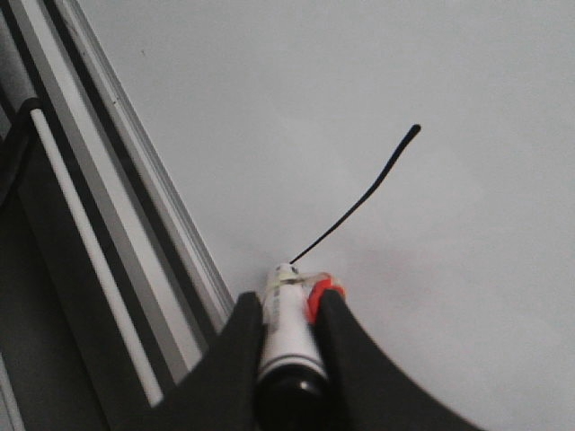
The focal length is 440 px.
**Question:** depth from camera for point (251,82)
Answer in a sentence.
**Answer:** Point (251,82) appears at a camera distance of 24 centimetres.

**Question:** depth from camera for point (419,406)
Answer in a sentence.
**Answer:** Point (419,406) appears at a camera distance of 7 centimetres.

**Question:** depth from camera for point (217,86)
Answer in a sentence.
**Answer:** Point (217,86) appears at a camera distance of 25 centimetres.

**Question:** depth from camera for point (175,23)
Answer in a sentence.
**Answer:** Point (175,23) appears at a camera distance of 26 centimetres.

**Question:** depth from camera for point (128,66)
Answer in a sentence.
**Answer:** Point (128,66) appears at a camera distance of 28 centimetres.

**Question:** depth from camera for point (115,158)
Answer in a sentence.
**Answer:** Point (115,158) appears at a camera distance of 30 centimetres.

